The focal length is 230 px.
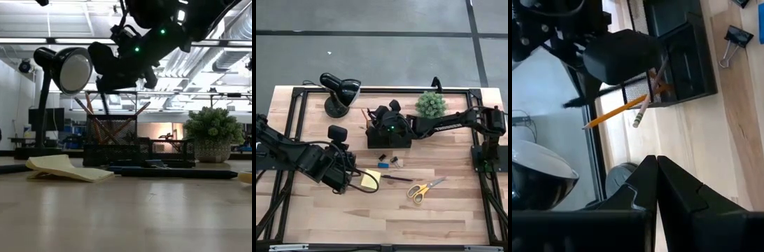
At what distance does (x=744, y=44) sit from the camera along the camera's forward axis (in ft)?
1.004

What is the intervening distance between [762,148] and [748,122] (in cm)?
4.0

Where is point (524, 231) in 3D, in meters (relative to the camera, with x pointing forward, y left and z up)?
(0.034, 0.017, -0.016)

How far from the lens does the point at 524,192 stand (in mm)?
259

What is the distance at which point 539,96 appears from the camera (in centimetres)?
276.8

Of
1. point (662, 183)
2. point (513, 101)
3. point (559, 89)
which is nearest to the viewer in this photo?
point (662, 183)

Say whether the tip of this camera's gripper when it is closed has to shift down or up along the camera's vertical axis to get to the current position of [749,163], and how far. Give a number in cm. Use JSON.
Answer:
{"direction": "down", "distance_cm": 3.4}

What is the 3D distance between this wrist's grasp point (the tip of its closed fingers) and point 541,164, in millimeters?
190

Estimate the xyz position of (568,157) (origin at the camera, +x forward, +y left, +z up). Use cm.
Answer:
(242.3, 74.4, -33.3)

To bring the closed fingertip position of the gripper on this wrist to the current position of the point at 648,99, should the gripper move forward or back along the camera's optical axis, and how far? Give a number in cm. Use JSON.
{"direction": "forward", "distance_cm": 20.0}

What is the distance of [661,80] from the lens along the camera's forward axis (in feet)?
1.121

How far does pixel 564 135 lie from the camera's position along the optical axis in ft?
8.026

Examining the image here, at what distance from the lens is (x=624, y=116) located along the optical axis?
49.7cm

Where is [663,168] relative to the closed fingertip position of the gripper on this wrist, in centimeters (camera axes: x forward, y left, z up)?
(-2.1, 0.1, 0.4)

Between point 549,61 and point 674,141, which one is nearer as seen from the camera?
point 674,141

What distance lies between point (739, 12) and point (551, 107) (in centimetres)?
253.8

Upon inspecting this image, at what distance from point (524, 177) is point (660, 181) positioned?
8.44 inches

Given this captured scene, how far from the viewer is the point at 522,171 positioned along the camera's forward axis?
24.3 centimetres

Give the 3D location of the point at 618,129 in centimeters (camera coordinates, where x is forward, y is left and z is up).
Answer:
(51.4, 4.3, -0.9)

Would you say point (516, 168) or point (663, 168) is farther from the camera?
point (516, 168)

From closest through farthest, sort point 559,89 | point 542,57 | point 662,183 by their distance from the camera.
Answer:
point 662,183 < point 559,89 < point 542,57

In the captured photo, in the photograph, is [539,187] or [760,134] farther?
[760,134]

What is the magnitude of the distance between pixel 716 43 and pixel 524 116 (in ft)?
10.604

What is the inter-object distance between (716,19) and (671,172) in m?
0.326

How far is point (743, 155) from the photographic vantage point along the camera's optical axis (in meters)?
0.327

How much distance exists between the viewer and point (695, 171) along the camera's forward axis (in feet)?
1.268
